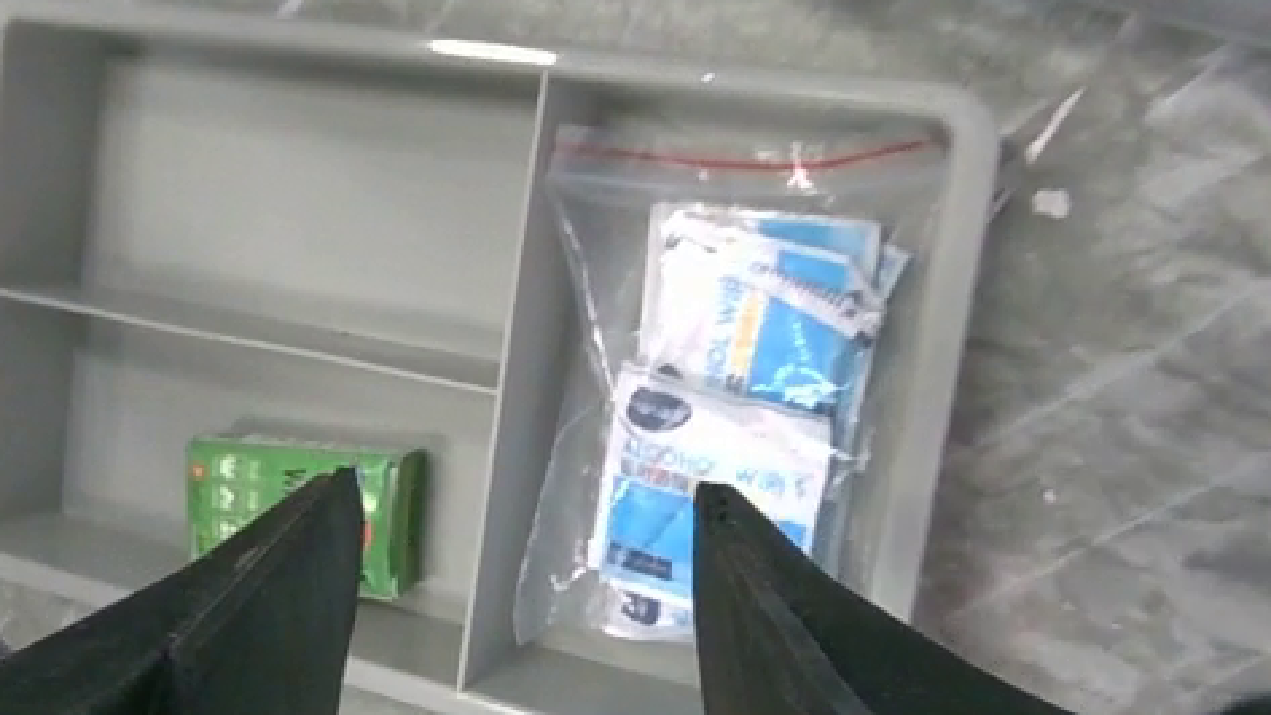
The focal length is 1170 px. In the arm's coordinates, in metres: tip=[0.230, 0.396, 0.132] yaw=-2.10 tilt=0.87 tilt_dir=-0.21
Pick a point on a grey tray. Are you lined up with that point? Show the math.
Grey tray: at (261, 235)
Spot straight below the gripper: (716, 419)
Offset right in the image ≈ -0.121 m
Offset up in the image ≈ 0.041 m
Image right, in the arm's axes = (cos(yaw), sin(yaw)) = (cos(-2.10), sin(-2.10)) = (-0.505, -0.863)
Image up, in the arm's axes = (-sin(yaw), cos(yaw)) = (0.863, -0.505)
Move = offset right · image right + offset up · image up = -0.121 · (-0.505, -0.863) + 0.041 · (0.863, -0.505) = (0.096, 0.084) m
Target = tip + move = (0.230, 0.396) + (0.096, 0.084) = (0.326, 0.480) m
Length of the move = √(0.096² + 0.084²) = 0.128 m
Lined up (within 0.02 m)? 0.128 ≥ 0.02, so no
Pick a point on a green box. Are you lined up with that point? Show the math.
Green box: at (245, 469)
Spot straight below the gripper: (716, 419)
Offset right in the image ≈ -0.114 m
Offset up in the image ≈ -0.016 m
Image right, in the arm's axes = (cos(yaw), sin(yaw)) = (cos(-2.10), sin(-2.10)) = (-0.505, -0.863)
Image up, in the arm's axes = (-sin(yaw), cos(yaw)) = (0.863, -0.505)
Move = offset right · image right + offset up · image up = -0.114 · (-0.505, -0.863) + (-0.016) · (0.863, -0.505) = (0.044, 0.106) m
Target = tip + move = (0.230, 0.396) + (0.044, 0.106) = (0.274, 0.502) m
Length of the move = √(0.044² + 0.106²) = 0.115 m
Lined up (within 0.02 m)? 0.115 ≥ 0.02, so no
